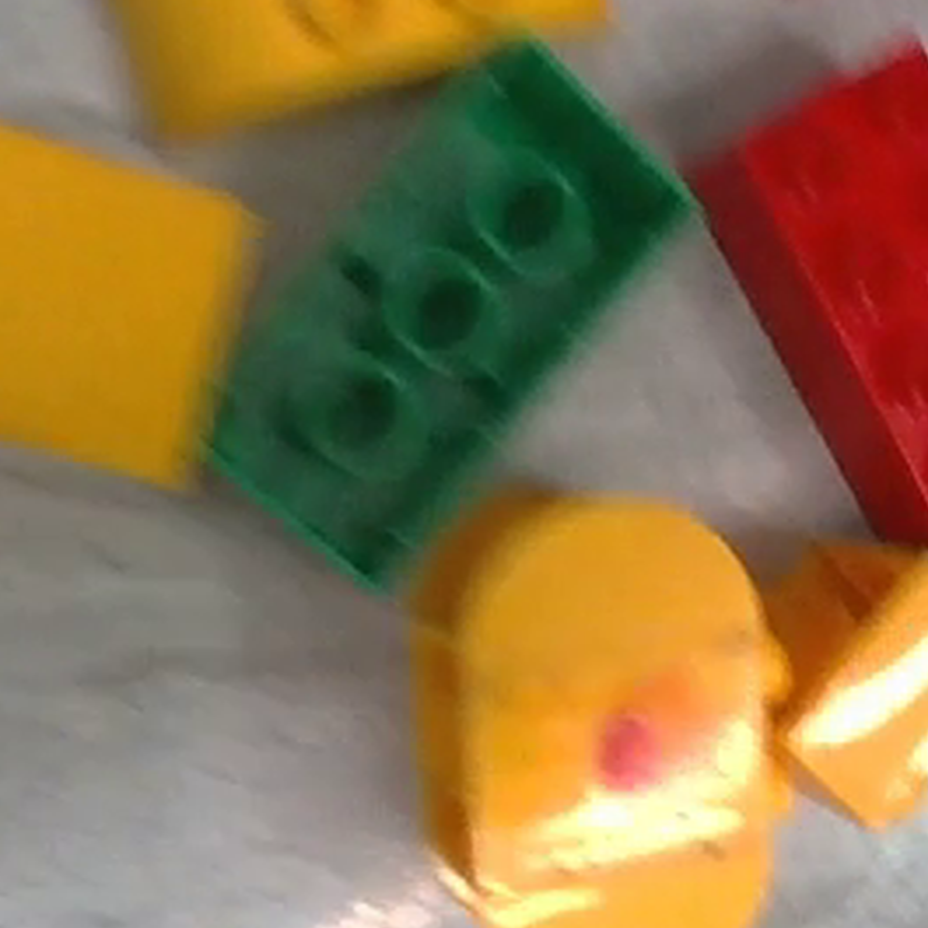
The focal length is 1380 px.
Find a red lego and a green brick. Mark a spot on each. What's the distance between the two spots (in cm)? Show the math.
Red lego: pixel (859, 225), depth ~ 18.3 cm
Green brick: pixel (400, 355), depth ~ 17.1 cm
Gap in the image plane ~ 6.3 cm
Depth gap = 18.3 - 17.1 = 1.2 cm
Total distance = sqrt(gap in the image plane**2 + depth gap**2) = sqrt(6.3**2 + 1.2**2) = 6.4 cm
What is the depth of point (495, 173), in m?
0.163
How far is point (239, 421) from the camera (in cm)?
16.5
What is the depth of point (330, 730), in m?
0.187
